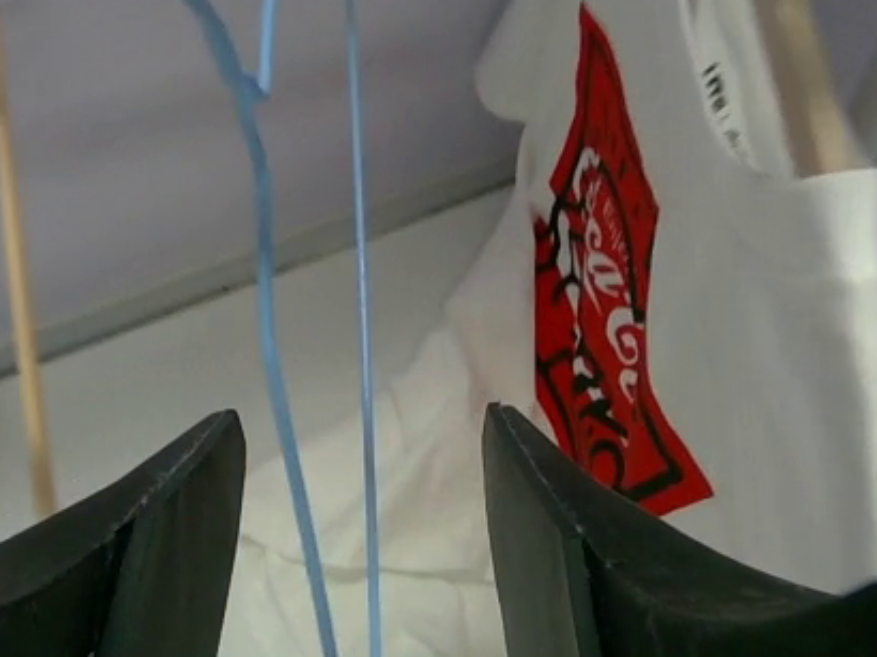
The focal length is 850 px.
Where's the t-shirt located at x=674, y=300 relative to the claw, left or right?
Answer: right
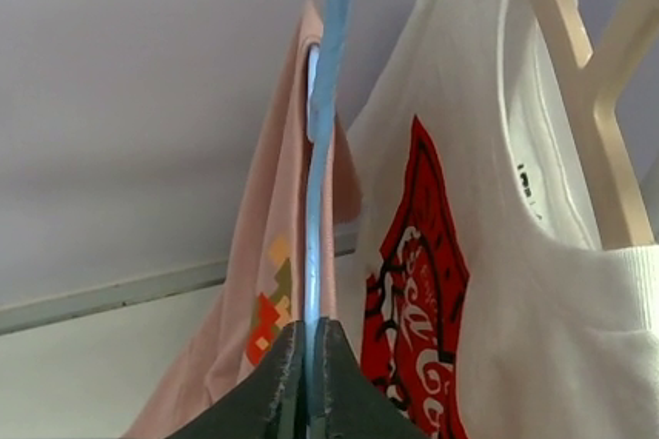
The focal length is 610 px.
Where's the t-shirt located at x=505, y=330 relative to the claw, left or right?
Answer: right
